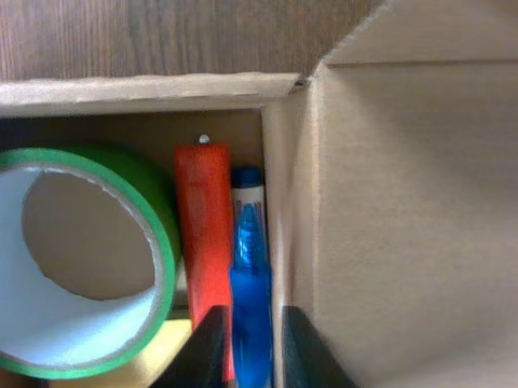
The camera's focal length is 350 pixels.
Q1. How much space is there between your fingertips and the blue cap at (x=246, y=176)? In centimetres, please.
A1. 8.1

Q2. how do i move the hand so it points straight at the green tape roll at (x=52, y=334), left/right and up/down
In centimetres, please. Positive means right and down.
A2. (-8.8, 4.6)

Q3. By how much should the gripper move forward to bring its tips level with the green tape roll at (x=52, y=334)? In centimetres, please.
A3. 3.8

